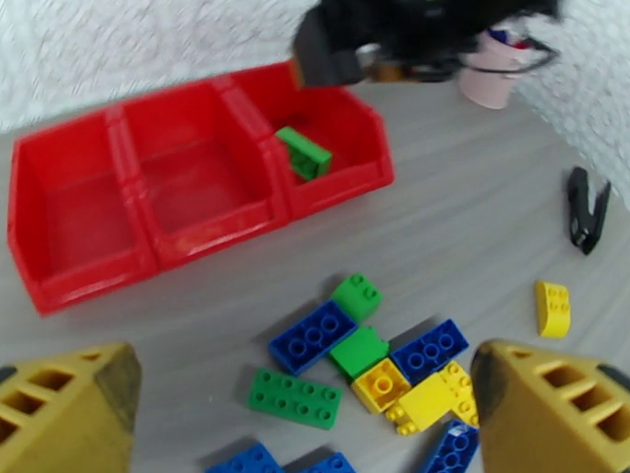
**A tray lid slides in from the camera's right side. Which is hidden first: the green brick located at <281, 395> or the yellow brick located at <377, 387>?**
the yellow brick

**If the yellow brick located at <377, 387> slid straight away from the gripper, which way would it move across this image, right or left?**
right

